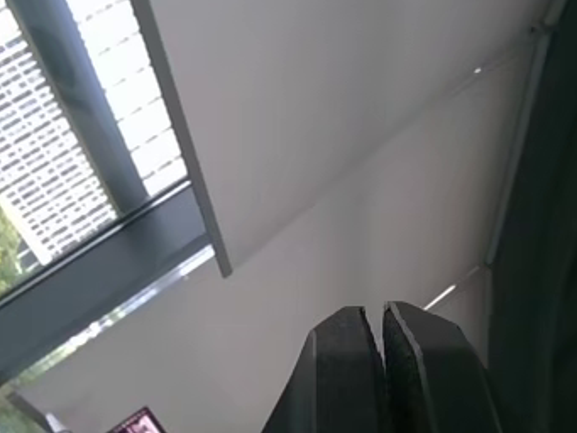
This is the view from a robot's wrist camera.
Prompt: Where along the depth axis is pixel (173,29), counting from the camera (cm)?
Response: About 97.4 cm.

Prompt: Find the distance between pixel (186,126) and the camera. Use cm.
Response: About 110.0 cm.

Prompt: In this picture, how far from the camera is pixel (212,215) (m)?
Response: About 1.320 m.

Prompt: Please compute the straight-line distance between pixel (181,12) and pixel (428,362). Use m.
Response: About 0.956 m.

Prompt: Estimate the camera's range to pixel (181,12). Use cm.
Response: About 96.6 cm.

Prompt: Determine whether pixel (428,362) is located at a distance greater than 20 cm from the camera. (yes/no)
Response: No.

